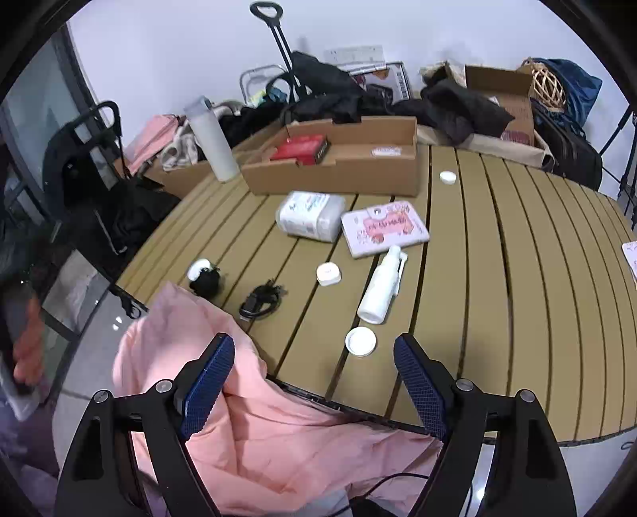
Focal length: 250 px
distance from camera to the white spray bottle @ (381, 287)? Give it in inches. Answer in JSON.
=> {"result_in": 9.5}
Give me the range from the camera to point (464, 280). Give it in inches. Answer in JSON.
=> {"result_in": 9.7}
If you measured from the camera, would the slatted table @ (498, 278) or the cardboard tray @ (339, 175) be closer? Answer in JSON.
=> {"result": "slatted table"}
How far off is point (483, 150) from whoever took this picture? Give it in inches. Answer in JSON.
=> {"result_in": 16.0}
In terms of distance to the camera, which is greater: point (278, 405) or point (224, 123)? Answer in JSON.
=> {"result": "point (224, 123)"}
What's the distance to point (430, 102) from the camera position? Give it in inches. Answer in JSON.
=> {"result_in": 16.4}
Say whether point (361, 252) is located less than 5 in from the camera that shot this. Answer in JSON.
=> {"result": false}
